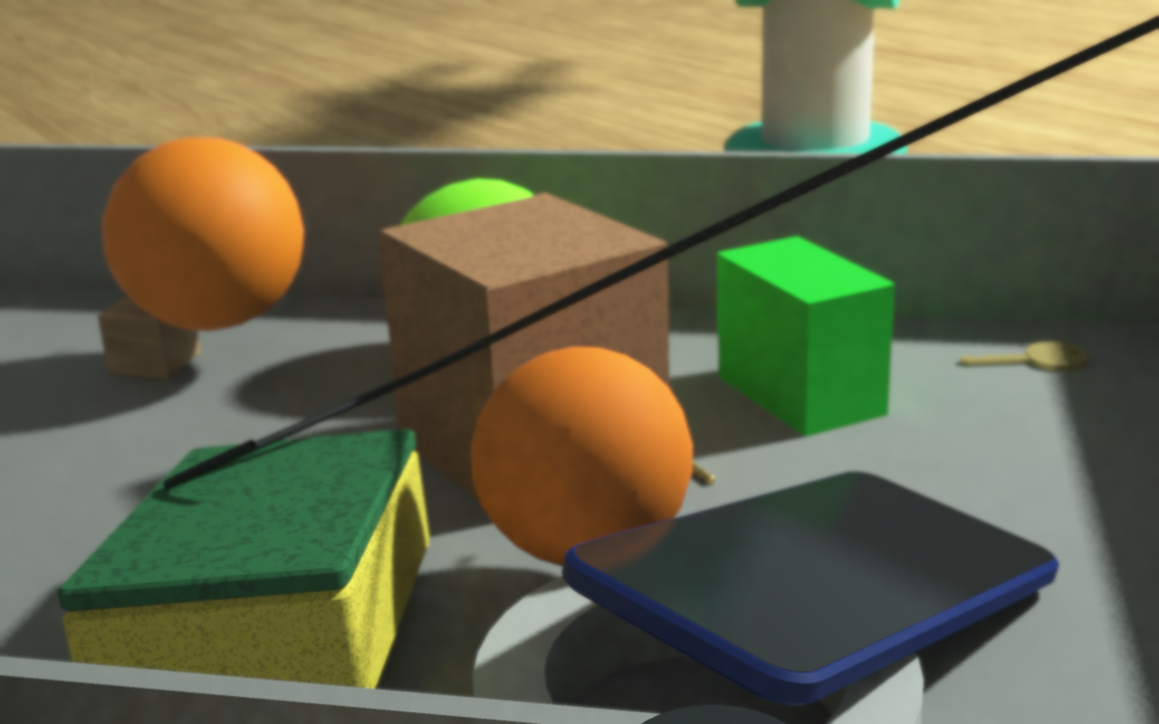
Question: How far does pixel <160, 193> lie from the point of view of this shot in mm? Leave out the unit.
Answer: 548

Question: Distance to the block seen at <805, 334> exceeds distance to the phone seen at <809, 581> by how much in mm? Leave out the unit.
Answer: 147

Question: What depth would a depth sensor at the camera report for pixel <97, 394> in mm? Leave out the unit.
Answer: 590

